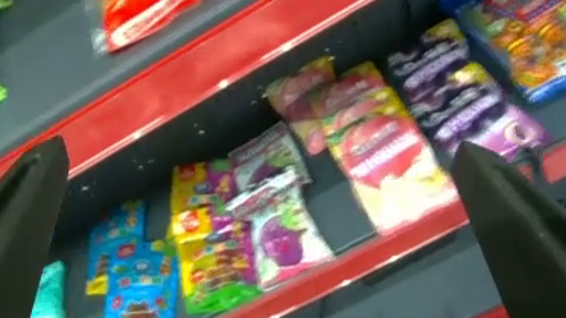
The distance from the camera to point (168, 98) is 14.1 inches.
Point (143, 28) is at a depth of 14.3 inches.
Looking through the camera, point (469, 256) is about 39.4 inches away.
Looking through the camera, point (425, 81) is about 29.8 inches away.
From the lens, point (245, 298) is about 26.4 inches away.
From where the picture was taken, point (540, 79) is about 26.9 inches away.
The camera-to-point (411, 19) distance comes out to 31.9 inches.
